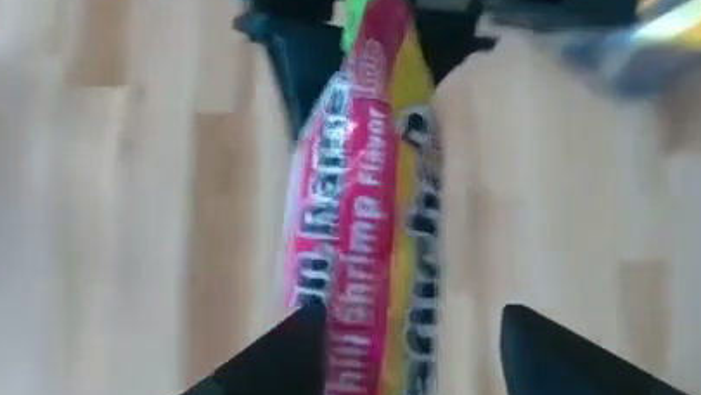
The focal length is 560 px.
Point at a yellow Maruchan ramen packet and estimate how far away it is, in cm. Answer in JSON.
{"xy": [364, 168], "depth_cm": 11.9}
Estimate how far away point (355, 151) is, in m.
0.12
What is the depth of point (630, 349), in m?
0.34
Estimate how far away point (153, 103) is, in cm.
36.0
